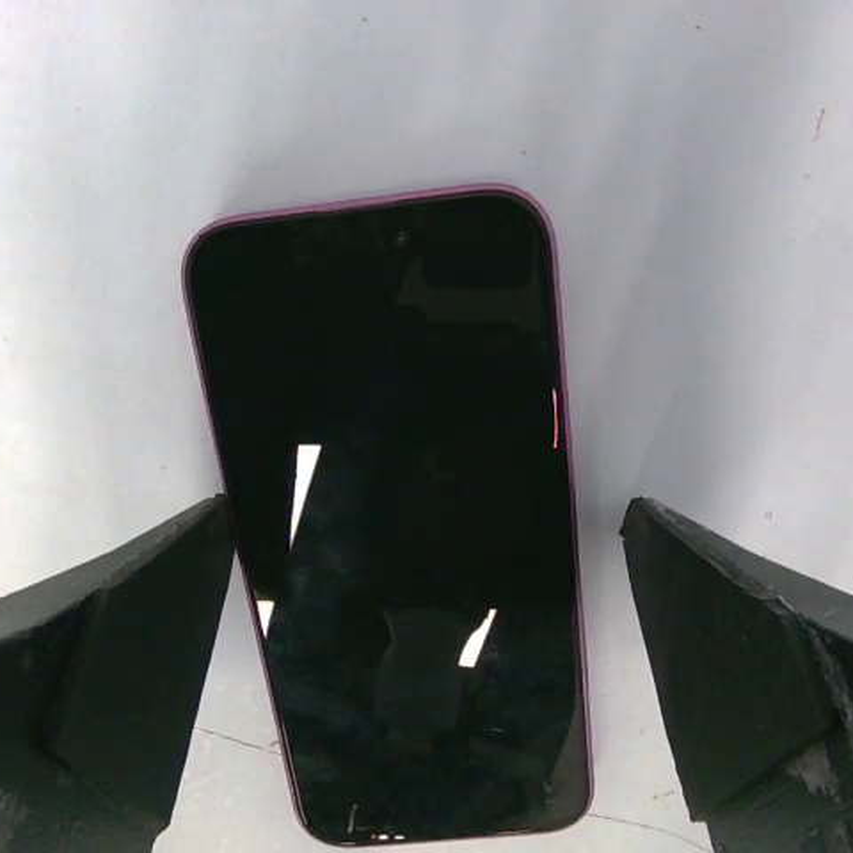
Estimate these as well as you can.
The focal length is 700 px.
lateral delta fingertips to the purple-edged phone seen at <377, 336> left 0.010 metres
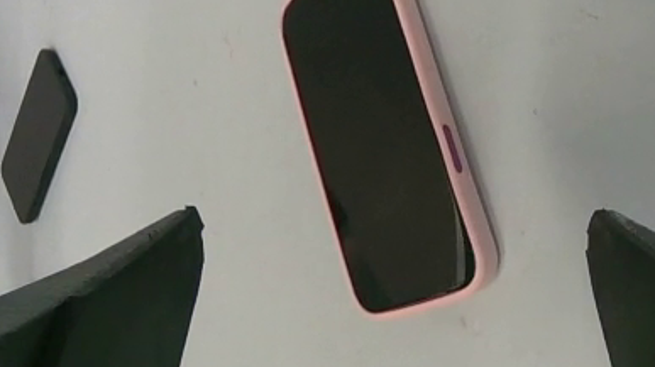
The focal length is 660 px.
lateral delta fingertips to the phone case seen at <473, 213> right 0.028 metres
